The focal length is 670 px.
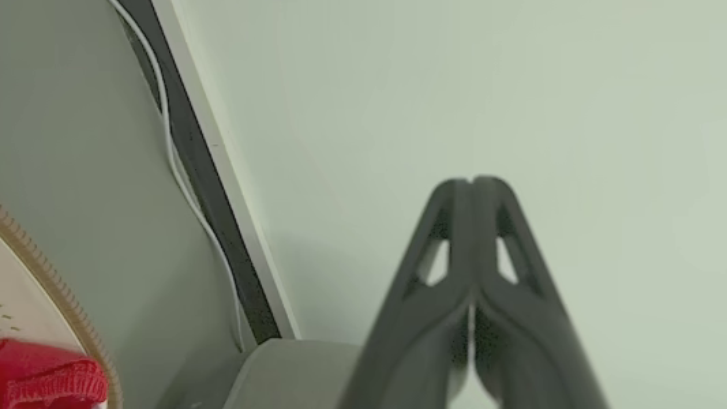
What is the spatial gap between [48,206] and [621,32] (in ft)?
1.74

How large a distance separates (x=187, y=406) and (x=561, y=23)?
53.3 cm

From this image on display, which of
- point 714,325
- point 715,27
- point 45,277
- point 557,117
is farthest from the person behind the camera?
point 714,325

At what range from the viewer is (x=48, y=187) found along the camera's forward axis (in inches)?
23.94

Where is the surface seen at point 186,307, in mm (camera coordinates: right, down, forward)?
(-203, 119, 805)

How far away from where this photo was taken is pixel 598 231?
0.74 m

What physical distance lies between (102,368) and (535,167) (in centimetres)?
44.9

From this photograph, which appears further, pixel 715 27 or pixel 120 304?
pixel 120 304

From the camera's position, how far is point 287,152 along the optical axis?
0.77 metres

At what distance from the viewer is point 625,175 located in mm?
676

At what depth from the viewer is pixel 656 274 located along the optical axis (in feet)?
2.48

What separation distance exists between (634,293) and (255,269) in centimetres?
48.0

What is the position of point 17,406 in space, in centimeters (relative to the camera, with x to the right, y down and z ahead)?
(-21.5, 12.6, 44.4)

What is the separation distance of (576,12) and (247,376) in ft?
1.59

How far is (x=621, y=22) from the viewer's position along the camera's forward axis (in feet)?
1.86

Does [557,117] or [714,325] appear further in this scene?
[714,325]

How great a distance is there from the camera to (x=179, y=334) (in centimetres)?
79.5

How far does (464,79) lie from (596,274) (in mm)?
304

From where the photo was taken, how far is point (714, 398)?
857 millimetres

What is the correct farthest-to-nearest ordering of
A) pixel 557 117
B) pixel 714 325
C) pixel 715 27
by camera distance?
pixel 714 325, pixel 557 117, pixel 715 27

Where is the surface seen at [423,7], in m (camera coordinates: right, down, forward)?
(0.056, -0.183, 0.608)

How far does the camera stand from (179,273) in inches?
31.26

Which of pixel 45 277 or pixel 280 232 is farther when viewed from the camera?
pixel 280 232
